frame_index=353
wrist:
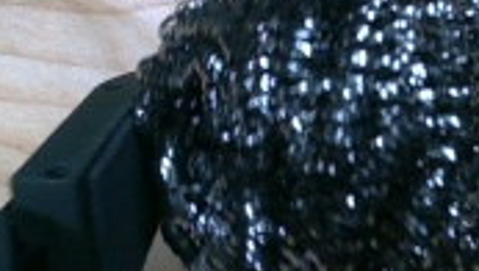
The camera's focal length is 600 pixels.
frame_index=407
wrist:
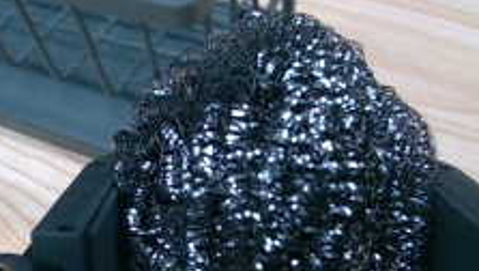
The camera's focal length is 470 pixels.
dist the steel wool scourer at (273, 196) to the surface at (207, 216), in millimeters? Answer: Best guess: 11 mm.
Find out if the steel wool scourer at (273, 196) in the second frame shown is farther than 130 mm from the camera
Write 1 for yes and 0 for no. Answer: 0
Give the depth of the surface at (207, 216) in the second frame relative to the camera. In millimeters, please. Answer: Close to 71 mm.
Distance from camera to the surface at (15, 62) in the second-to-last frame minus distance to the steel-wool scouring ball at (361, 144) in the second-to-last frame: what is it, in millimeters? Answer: 64 mm farther.
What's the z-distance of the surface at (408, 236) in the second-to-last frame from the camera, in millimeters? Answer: 62 mm, roughly.
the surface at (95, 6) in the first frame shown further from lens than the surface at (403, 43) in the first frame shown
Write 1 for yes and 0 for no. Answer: 1
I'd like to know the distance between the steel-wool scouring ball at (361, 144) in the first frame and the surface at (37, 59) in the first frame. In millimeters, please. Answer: 84 mm or so.
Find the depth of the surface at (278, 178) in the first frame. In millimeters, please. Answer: Looks like 65 mm.
